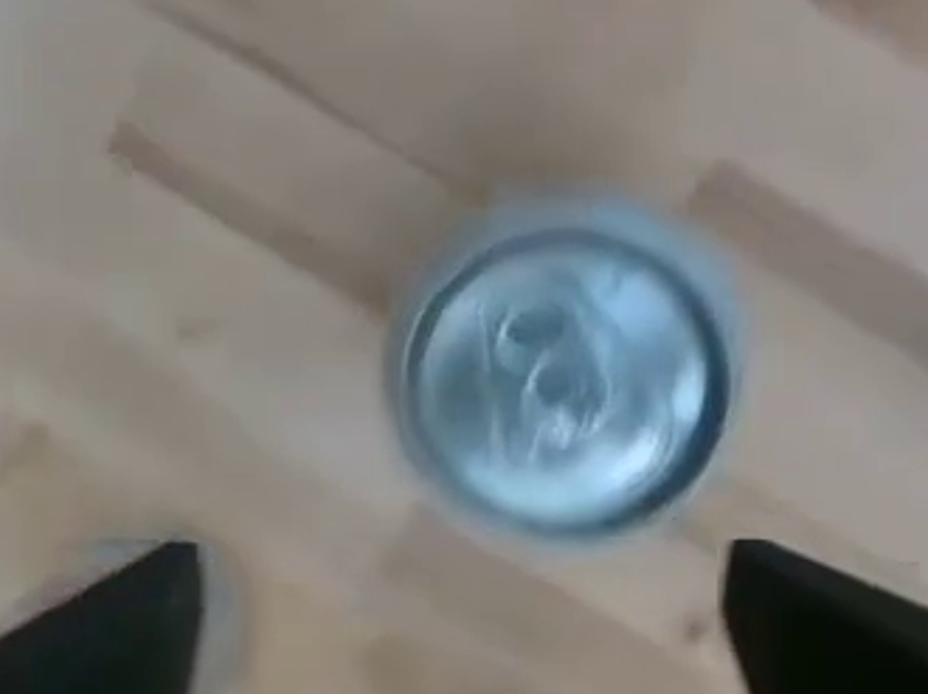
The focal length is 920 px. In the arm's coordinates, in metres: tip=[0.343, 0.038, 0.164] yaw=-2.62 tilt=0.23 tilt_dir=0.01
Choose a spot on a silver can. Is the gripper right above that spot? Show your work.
Silver can: pixel (566, 330)
Spot straight below the gripper: (519, 475)
Error right in the image ≈ 0.006 m
Error up in the image ≈ 0.025 m
Image right, in the arm's axes = (cos(yaw), sin(yaw)) = (cos(-2.62), sin(-2.62)) = (-0.867, -0.498)
Image up, in the arm's axes = (-sin(yaw), cos(yaw)) = (0.498, -0.867)
Move = error right × image right + error up × image up = 0.006 × (-0.867, -0.498) + 0.025 × (0.498, -0.867) = (0.007, -0.025) m
Target = tip + move = (0.343, 0.038) + (0.007, -0.025) = (0.350, 0.013) m
Distance to move = √(0.007² + (-0.025)²) = 0.026 m
Lined up (within 0.02 m)? 0.026 ≥ 0.02, so no
